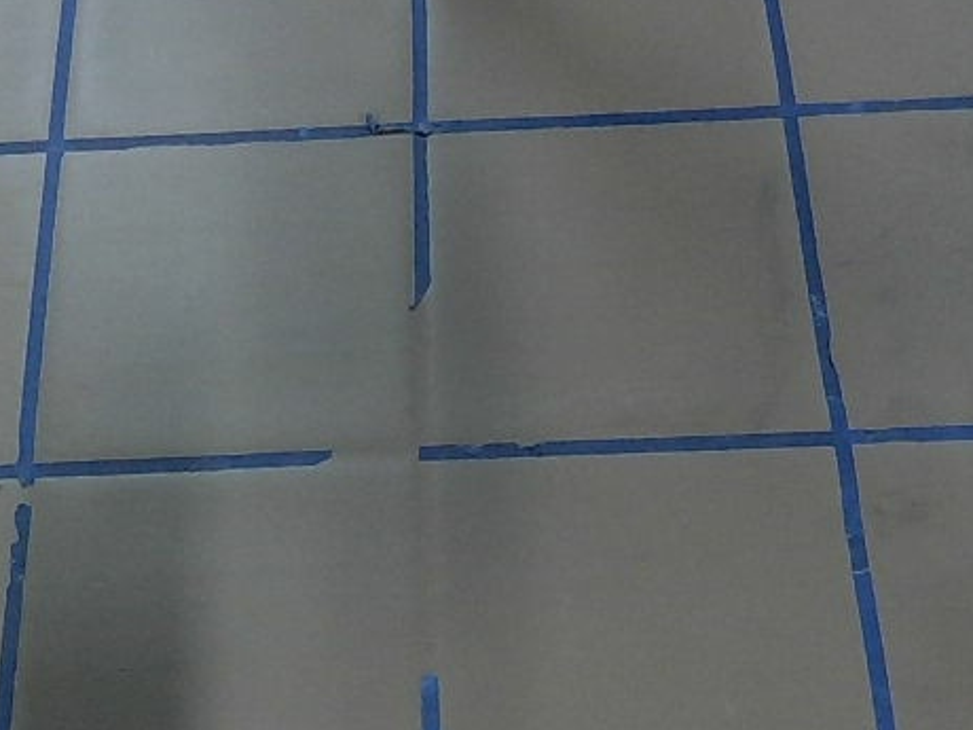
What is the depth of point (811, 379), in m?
0.892
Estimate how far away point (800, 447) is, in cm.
87.1
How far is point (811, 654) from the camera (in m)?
0.824
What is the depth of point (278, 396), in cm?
90.6
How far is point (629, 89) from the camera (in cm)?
98.6
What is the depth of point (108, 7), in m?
1.041
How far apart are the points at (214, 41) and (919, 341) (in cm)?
51.4
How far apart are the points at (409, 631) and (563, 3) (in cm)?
46.8
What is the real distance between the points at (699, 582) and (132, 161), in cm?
46.3
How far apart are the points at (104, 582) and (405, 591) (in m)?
0.176
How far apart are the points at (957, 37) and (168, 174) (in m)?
0.535
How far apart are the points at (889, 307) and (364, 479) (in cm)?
33.9
